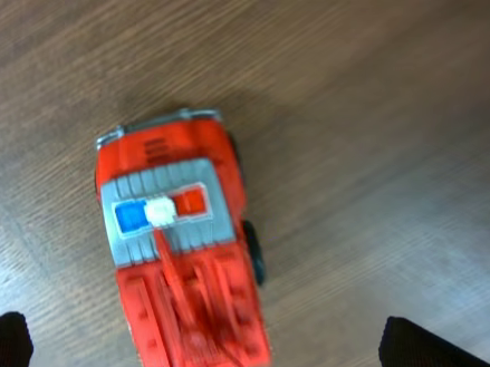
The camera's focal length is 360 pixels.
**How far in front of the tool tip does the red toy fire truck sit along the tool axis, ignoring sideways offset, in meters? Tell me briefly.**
The red toy fire truck: 0.030 metres.

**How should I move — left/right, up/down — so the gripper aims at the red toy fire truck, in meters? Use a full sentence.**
The offset is 0.007 metres to the left and 0.008 metres up.

